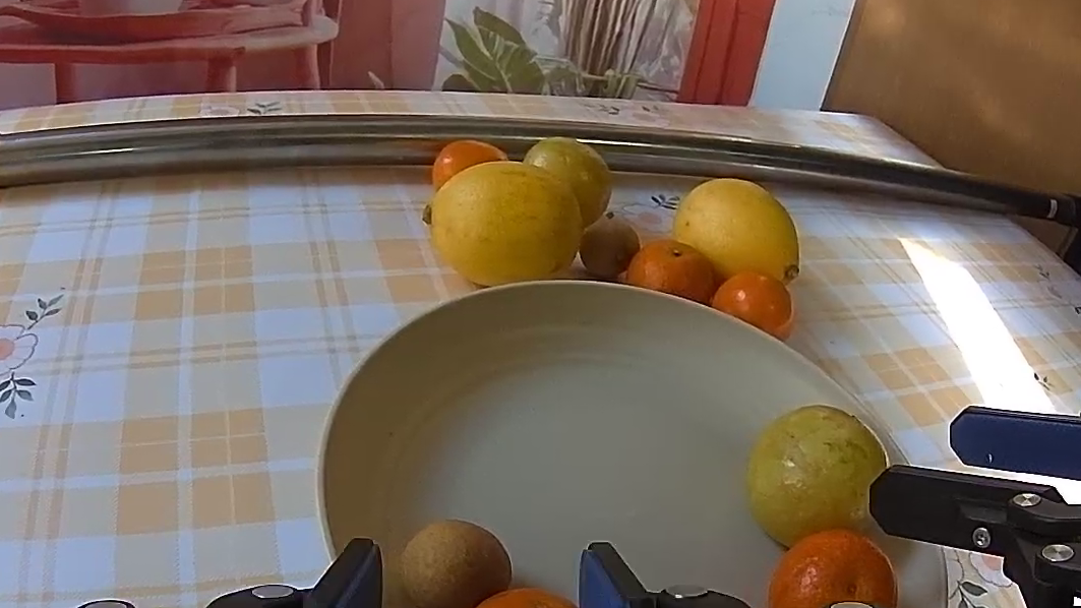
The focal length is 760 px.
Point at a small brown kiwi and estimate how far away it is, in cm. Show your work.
Location: (458, 570)
Edge pixels: (409, 603), (494, 534)
Apparent size = √((494 - 409)² + (603 - 534)²) = 109 px
Actual size ≈ 2.8 cm
Depth = focal length × actual size / apparent size = 760 × 2.8 / 109 = 19.5 cm
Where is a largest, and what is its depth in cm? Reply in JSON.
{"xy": [506, 222], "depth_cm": 29.2}
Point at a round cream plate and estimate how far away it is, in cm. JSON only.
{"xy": [389, 392], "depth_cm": 23.8}
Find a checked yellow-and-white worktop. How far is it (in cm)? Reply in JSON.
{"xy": [34, 321], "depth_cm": 26.8}
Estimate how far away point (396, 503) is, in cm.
22.0
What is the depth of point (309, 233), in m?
0.34
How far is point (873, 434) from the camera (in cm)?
22.0
